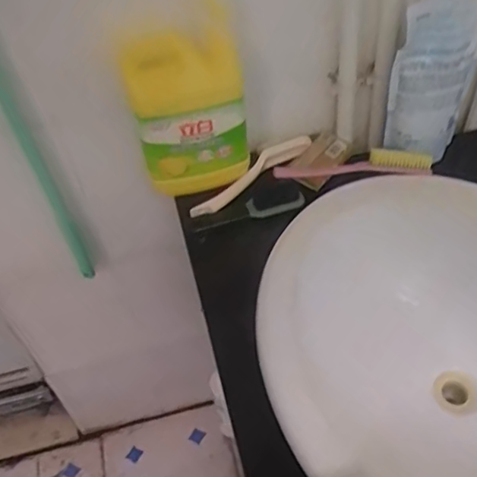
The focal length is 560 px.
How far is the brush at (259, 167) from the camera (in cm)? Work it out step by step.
Opposite edges: (189, 217), (307, 135)
Physical size across the view: about 20.5 cm
Apparent size = sqrt((307 - 189)^2 + (217 - 135)^2) = 144 px
Distance from the camera = focal length * physical size / apparent size = 560 * 20.5 / 144 = 79.7 cm
